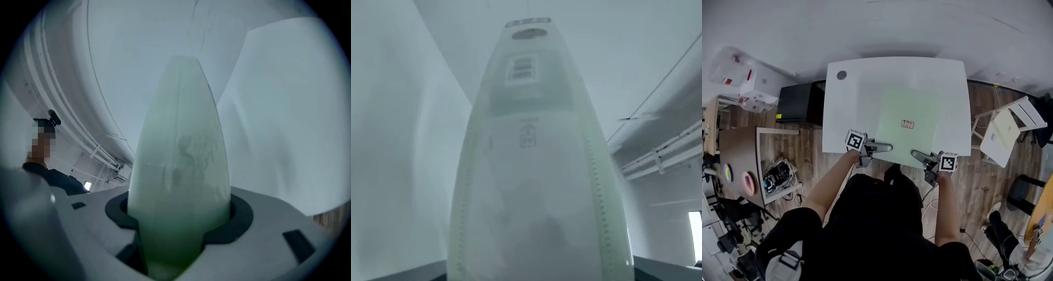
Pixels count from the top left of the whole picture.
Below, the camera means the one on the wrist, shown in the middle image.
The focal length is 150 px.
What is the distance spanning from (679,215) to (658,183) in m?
0.702

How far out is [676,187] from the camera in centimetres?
171.9

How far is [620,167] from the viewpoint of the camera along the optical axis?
215.4cm

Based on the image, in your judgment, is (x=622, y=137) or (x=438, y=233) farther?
(x=622, y=137)

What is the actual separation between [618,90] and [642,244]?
2301 mm

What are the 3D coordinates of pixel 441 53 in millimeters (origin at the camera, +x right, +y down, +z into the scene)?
(-366, -392, 604)

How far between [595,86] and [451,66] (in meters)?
0.850

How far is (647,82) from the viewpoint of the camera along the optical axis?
3.019 ft

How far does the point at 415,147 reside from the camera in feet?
1.254

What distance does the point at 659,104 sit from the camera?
1185mm

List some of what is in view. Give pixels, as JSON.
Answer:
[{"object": "mat", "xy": [534, 222]}]

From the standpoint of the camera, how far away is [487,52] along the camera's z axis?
0.662 meters

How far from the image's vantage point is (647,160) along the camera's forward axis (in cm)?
161.4

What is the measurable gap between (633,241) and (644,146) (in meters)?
1.673

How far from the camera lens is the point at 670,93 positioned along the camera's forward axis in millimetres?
1027

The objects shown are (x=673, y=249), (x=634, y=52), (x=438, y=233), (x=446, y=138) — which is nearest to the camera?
(x=438, y=233)

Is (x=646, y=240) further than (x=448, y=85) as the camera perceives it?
Yes

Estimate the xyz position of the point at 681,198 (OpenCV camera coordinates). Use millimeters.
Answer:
(2614, 829, 1616)
